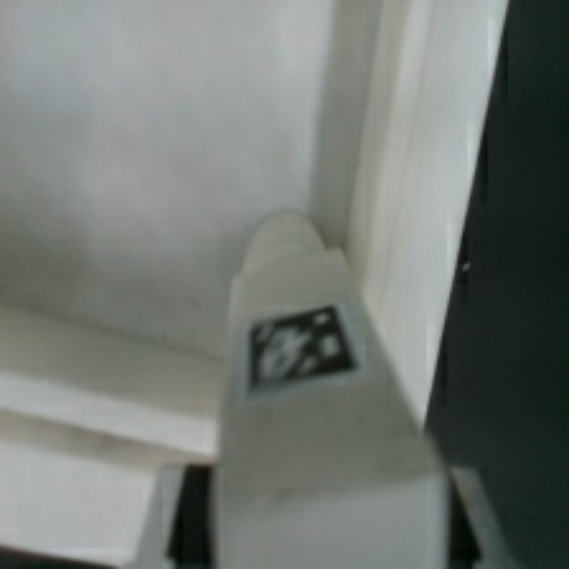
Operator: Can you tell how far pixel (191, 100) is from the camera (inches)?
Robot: 5.2 in
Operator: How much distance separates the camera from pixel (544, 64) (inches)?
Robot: 5.6 in
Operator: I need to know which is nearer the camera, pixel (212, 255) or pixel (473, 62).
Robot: Pixel (473, 62)
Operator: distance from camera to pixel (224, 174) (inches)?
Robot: 5.4 in
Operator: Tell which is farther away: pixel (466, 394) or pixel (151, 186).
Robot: Pixel (466, 394)
